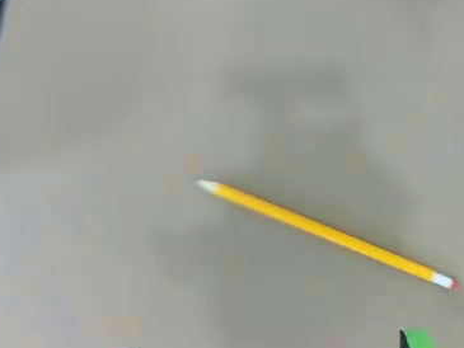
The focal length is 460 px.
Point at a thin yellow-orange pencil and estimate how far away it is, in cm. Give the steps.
Position in the image: (326, 235)
Edges: (197, 180), (456, 286)
Size in the image = √((456 − 197)² + (286 − 180)²) = 280 px
Actual size ≈ 18.7 cm
Distance from the camera = focal length × actual size / size in the image = 460 × 18.7 / 280 = 30.7 cm
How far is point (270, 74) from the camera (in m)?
0.28
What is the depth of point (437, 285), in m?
0.30
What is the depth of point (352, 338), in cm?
31.1
